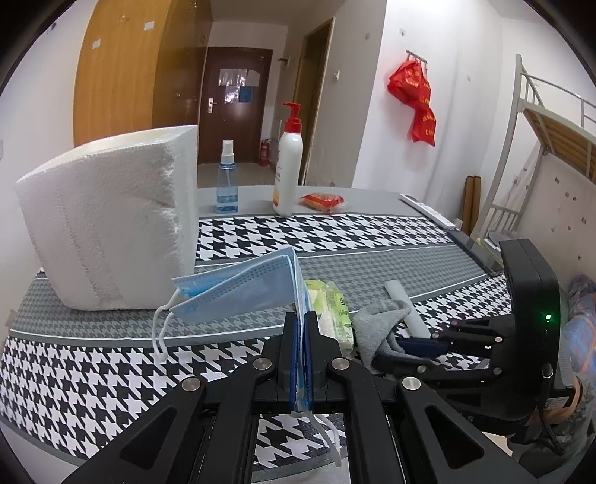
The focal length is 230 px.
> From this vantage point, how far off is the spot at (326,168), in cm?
176.7
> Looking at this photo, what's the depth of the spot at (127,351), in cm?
15.4
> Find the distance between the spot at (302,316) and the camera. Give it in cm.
11.6
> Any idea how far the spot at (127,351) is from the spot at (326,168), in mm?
1851
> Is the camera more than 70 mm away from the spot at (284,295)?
yes
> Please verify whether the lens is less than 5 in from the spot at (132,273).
no
